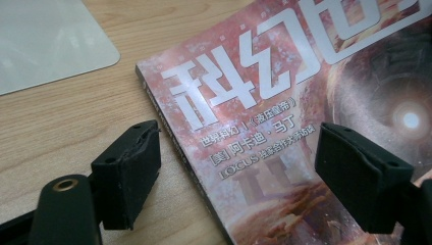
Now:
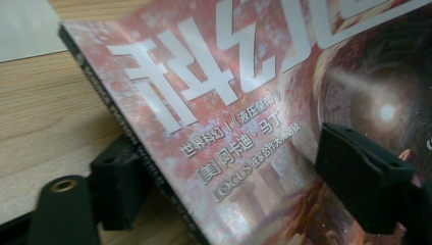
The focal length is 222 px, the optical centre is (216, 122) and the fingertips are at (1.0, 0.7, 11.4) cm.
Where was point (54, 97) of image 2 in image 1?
[100, 109]
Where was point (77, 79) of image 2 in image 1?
[120, 91]
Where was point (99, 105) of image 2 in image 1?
[138, 115]
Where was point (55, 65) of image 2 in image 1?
[102, 80]
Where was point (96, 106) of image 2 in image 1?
[135, 116]
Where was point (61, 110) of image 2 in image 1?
[106, 121]
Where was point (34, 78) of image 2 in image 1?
[84, 92]
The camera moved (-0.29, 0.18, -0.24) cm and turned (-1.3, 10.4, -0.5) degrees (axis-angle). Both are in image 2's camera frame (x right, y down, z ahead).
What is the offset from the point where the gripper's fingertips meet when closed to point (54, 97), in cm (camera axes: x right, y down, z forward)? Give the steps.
In image 1: (100, 109)
Lens distortion: small
Corrected for the turn = (100, 109) rotated by (1.3, -10.4, 0.5) degrees = (43, 101)
Shift in x = 43 - 54 = -11 px
Pixels from centre = 43 - 216 = -173 px
Depth = (focal length × move right - pixels from centre × move ahead) / shift = (222 × (-0.29) - (-173) × (-0.24)) / (-11) = (-64.38 - 41.52) / (-11) = -105.9 / (-11) = 9.6 cm
Right of the camera = (x - centre x) × depth / focal length = (54 - 216) × 9.6 / 222 = -7.0 cm
Down from the camera = (y - centre y) × depth / focal length = (97 - 122) × 9.6 / 222 = -1.1 cm
Offset = (right, down, depth) - fingertips = (-7.0, -1.1, 9.6) - (1.0, 0.7, 11.4) = (-8.0, -1.8, -1.8) cm
Would closing now pinch that exact spot? no
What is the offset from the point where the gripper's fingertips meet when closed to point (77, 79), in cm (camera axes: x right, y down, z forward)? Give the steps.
In image 1: (120, 91)
Lens distortion: small, but the shift is too small to rely on once the turn is undone
Estimated depth ≈ 11.3 cm
Right of the camera = (x - centre x) × depth / focal length = (77 - 216) × 11.3 / 222 = -7.1 cm
Down from the camera = (y - centre y) × depth / focal length = (79 - 122) × 11.3 / 222 = -2.2 cm
Offset = (right, down, depth) - fingertips = (-7.1, -2.2, 11.3) - (1.0, 0.7, 11.4) = (-8.1, -2.9, -0.1) cm
Would closing now pinch that exact spot? no
